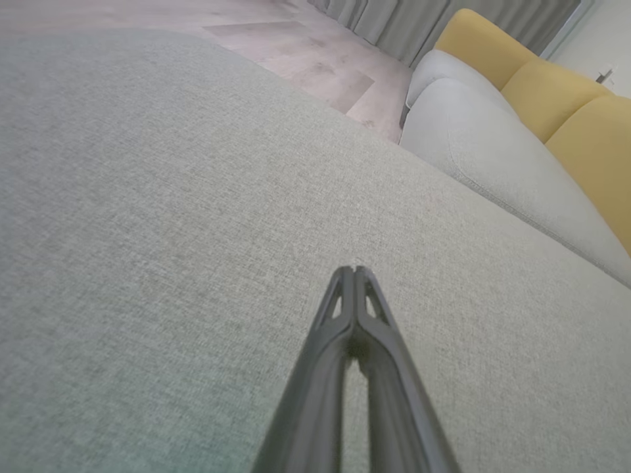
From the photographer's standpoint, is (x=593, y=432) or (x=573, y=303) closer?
(x=593, y=432)

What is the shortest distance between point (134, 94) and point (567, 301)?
1.284 feet

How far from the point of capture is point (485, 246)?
27.5 centimetres

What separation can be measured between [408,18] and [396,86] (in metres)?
1.25

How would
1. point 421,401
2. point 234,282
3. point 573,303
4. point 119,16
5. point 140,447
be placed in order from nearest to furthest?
point 421,401 → point 140,447 → point 234,282 → point 573,303 → point 119,16

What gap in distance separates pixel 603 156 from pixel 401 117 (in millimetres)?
1054

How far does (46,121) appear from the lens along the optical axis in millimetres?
188

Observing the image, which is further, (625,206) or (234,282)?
(625,206)

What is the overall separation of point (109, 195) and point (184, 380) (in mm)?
100

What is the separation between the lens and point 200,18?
1.54 meters

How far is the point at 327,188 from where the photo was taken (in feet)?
0.79

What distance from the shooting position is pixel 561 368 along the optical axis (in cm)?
19.8

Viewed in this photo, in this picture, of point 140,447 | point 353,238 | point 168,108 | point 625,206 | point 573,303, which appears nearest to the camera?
point 140,447

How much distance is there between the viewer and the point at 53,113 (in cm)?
19.5

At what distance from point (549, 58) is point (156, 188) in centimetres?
358.3

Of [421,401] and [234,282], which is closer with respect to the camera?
[421,401]

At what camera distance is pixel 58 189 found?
0.16 metres

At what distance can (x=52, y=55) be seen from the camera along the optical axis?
9.55 inches

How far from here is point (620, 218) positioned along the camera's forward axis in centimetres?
80.6

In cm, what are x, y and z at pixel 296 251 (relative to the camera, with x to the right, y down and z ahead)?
(-1.0, 0.9, 18.4)

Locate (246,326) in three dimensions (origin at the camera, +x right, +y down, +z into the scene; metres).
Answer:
(-0.030, 0.040, 0.145)

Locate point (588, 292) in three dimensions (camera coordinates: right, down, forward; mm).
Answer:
(290, 59, 304)

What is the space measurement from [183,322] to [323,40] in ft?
8.66
